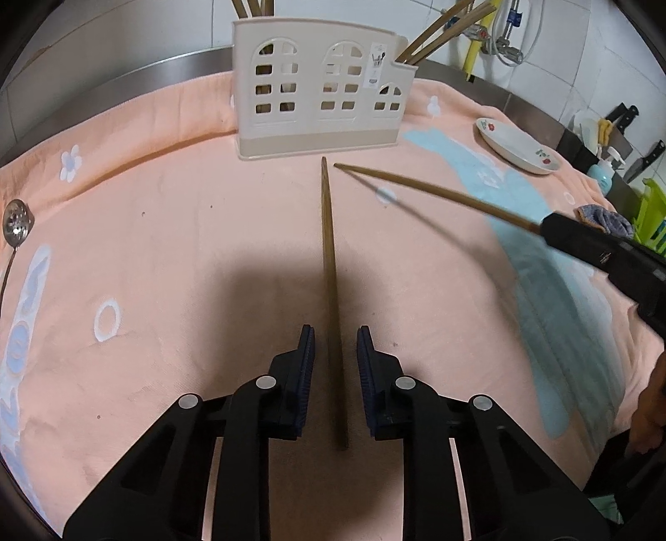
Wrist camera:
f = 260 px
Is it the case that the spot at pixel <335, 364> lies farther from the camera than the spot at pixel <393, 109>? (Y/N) N
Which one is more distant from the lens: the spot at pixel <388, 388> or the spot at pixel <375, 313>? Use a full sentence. In this photo, of the spot at pixel <388, 388> and the spot at pixel <375, 313>, the more distant one is the spot at pixel <375, 313>.
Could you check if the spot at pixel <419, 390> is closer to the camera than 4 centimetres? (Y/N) N
